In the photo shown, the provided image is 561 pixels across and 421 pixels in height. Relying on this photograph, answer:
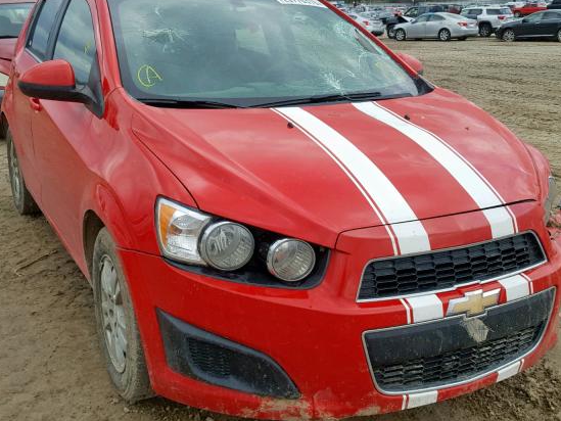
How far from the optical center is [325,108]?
112 inches

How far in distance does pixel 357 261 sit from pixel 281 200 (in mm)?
306

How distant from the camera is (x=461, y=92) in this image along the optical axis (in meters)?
11.3

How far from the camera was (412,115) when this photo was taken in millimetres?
2847

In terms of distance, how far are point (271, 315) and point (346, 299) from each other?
9.3 inches

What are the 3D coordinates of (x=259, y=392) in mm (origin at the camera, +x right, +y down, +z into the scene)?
(-69, 583, 2111)

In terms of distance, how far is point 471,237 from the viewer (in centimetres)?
214

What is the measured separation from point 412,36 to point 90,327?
28.2 m

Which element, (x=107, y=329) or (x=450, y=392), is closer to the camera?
(x=450, y=392)

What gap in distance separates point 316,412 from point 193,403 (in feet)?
1.37

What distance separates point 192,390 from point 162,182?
698 millimetres

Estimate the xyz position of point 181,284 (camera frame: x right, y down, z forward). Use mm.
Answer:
(-311, 233, 2078)

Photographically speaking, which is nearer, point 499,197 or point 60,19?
point 499,197

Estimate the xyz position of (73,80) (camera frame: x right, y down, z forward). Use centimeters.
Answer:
(-91, -57, 291)

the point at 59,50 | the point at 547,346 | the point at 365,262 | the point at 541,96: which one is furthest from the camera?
the point at 541,96

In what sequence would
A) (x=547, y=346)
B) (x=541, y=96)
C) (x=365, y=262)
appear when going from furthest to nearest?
(x=541, y=96), (x=547, y=346), (x=365, y=262)

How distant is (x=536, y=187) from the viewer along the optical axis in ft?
8.09

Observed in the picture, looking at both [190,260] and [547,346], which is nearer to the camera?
[190,260]

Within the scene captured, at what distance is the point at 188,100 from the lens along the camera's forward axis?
108 inches

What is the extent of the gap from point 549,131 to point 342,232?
6822 millimetres

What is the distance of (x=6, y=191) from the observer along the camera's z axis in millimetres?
5629

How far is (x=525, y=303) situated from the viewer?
2.24m

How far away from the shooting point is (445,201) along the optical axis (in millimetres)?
2182
